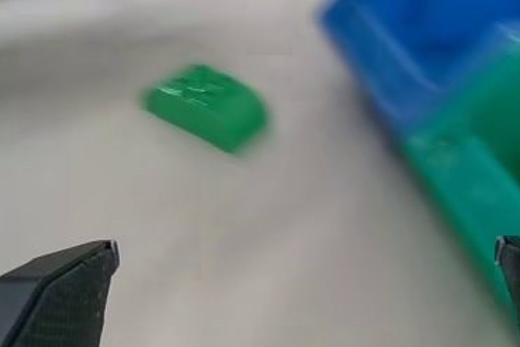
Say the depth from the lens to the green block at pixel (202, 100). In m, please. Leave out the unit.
0.267

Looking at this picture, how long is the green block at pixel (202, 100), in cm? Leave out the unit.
5.2

